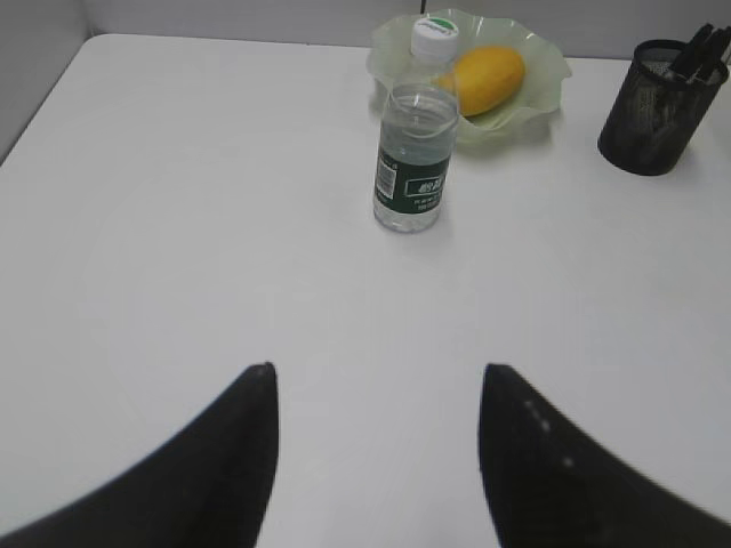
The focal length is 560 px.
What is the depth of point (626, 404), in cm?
38.7
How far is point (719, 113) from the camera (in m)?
0.638
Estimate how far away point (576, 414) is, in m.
0.379
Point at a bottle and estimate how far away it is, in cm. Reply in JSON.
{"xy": [419, 120], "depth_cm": 40.6}
